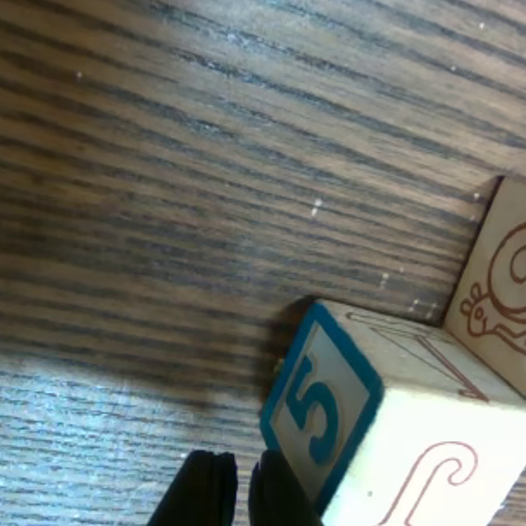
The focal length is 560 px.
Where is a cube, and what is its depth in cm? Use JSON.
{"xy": [406, 435], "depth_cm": 7.9}
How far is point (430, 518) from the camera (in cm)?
8.7
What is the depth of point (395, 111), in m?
0.09
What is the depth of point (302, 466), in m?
0.09
